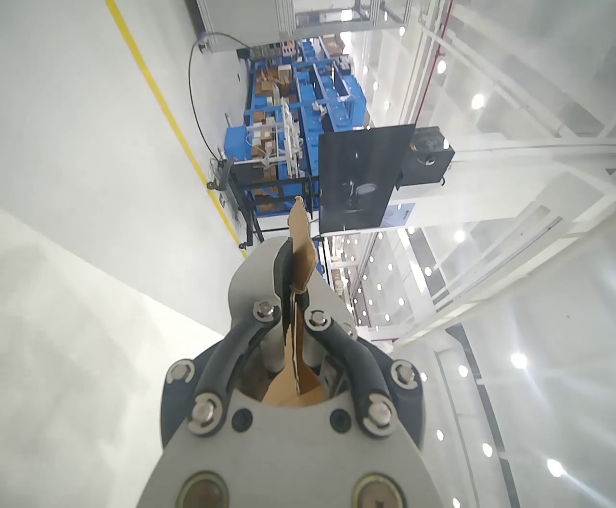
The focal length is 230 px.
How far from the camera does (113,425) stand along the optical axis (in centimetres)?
17.8

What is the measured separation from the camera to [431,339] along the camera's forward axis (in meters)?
5.84

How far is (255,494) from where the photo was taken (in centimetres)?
4.5

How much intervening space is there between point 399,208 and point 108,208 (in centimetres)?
350.7

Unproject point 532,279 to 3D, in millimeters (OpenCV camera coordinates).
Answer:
(4208, 369, 3797)

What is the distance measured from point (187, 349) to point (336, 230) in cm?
292.5

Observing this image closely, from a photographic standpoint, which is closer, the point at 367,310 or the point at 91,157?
the point at 91,157

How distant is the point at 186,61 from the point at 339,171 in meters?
1.63

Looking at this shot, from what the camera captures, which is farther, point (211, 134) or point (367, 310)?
point (367, 310)

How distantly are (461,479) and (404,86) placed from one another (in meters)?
8.64

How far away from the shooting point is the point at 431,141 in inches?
120.93

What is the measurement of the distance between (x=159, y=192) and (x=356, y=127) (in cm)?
364.8

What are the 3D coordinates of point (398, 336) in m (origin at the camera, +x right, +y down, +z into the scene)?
(2.992, 2.229, 6.524)

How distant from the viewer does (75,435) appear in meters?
0.14

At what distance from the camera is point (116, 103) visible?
1035mm

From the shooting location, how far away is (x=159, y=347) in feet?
0.83

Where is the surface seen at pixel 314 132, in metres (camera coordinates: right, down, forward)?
(0.295, -1.884, 3.413)

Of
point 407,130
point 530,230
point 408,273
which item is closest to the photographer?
point 407,130

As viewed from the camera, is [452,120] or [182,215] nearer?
[182,215]

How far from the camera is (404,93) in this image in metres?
5.02

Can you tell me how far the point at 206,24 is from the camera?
2039 millimetres

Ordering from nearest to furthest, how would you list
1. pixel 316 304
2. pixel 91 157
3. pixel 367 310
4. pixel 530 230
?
pixel 316 304, pixel 91 157, pixel 530 230, pixel 367 310

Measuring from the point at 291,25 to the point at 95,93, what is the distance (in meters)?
2.09
